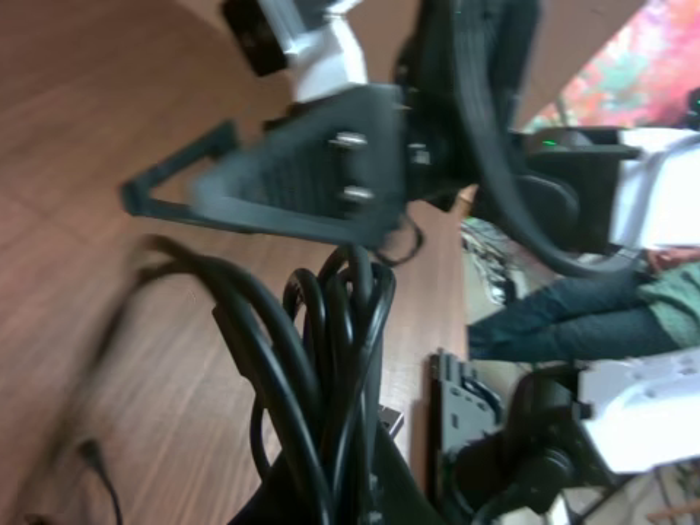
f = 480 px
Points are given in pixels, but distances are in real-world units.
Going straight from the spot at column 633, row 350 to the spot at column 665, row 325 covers 0.11 metres.
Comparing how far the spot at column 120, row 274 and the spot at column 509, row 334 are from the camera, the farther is the spot at column 509, row 334.
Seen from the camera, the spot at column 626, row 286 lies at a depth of 1.46 metres.
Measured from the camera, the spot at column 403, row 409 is 0.47 metres away.
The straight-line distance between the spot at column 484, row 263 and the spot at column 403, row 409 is 2.15 metres.
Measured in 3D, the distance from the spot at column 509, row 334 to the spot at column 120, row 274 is 1.50 metres.
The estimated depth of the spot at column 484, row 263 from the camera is 2.51 metres.
